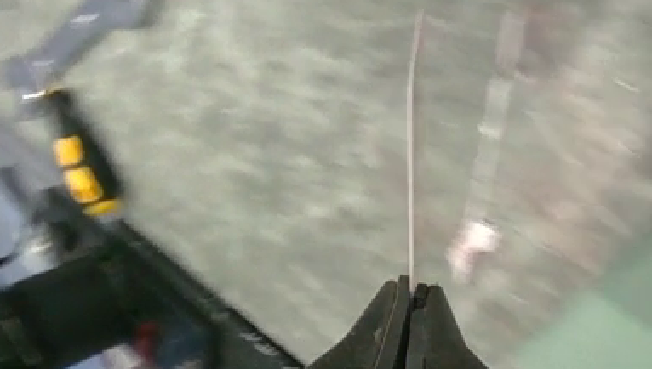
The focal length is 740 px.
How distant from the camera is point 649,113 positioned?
8.18 inches

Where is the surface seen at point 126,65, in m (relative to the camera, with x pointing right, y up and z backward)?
(-0.109, 0.066, -0.436)

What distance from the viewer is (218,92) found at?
0.375 meters

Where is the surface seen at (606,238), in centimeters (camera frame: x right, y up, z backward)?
(9.2, -1.8, -23.1)

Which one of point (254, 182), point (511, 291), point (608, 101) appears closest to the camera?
point (608, 101)

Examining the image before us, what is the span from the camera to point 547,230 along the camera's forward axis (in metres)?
0.248

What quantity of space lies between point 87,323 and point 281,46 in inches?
9.44

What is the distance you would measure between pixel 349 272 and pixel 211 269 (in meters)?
0.122

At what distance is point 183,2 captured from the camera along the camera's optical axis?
0.374 metres

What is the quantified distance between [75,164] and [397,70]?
0.264 meters

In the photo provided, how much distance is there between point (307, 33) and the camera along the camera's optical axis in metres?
0.313

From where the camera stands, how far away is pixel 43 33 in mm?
501

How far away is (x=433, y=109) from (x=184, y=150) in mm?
185

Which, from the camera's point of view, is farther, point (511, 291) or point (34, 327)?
point (34, 327)

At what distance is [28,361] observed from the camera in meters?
0.437

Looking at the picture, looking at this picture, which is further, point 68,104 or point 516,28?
point 68,104

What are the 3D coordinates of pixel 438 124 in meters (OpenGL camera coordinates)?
(0.042, 0.022, -0.272)

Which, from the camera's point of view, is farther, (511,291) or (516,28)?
(511,291)

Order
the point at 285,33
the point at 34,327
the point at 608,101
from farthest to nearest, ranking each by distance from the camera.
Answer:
the point at 34,327 → the point at 285,33 → the point at 608,101

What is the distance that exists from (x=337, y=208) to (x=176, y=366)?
21.7 cm

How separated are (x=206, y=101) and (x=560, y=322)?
219 millimetres

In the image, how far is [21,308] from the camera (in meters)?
0.456

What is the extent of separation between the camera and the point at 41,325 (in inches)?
18.02
